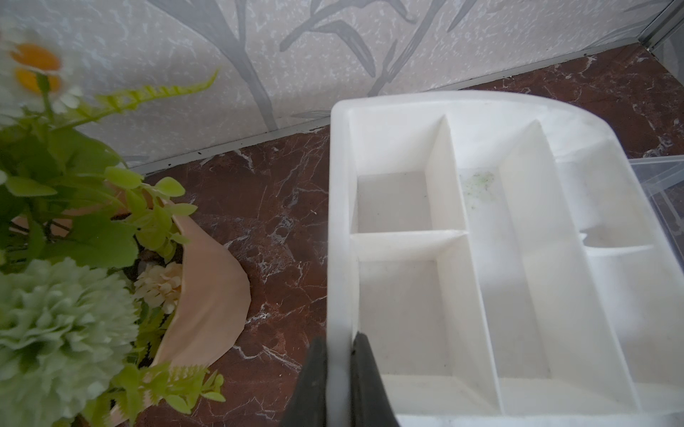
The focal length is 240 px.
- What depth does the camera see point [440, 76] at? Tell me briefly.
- Maybe 47.8 centimetres.
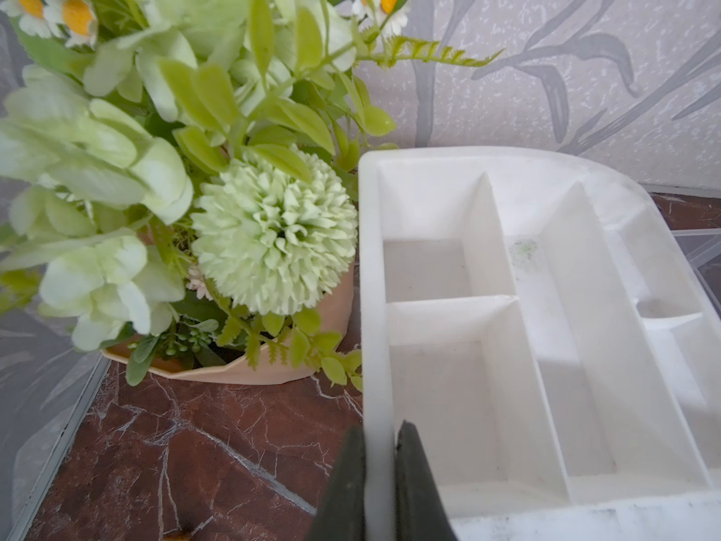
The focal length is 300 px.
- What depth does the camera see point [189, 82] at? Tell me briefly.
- Maybe 8.6 centimetres.
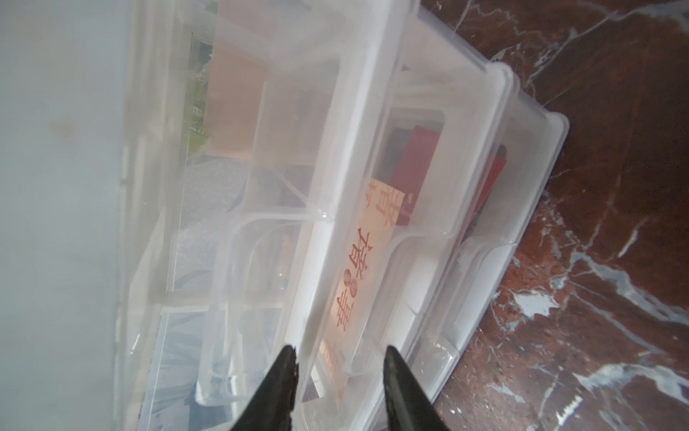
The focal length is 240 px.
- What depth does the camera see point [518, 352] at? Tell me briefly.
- Maybe 15.2 centimetres.
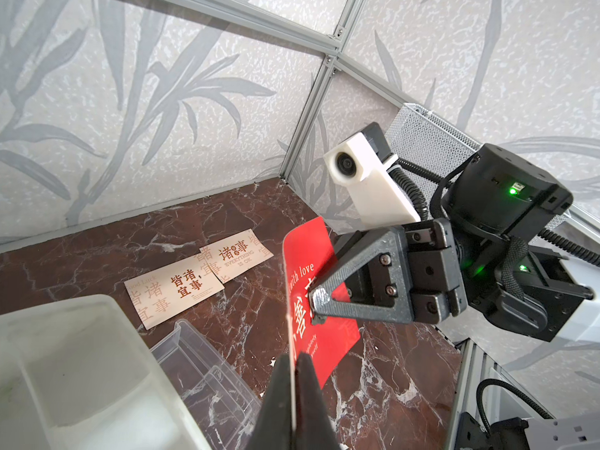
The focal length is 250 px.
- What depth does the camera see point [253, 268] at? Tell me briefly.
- Maybe 56.3 centimetres.
